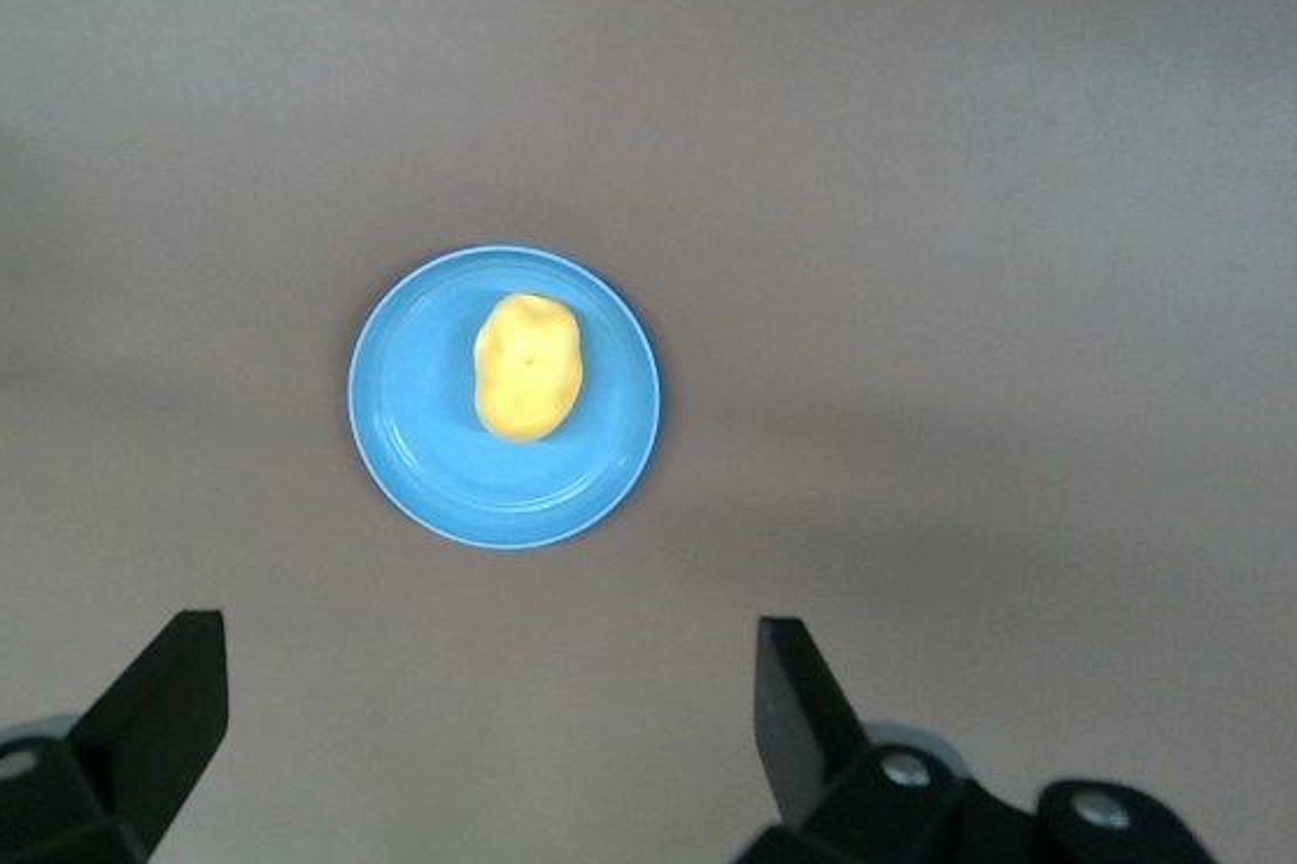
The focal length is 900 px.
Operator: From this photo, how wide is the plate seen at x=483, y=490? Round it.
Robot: 20 cm.
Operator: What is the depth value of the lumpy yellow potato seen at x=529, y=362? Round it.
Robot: 54 cm.
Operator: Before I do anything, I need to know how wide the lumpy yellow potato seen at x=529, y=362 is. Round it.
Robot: 6 cm.
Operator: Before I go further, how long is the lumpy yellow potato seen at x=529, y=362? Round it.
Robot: 9 cm.
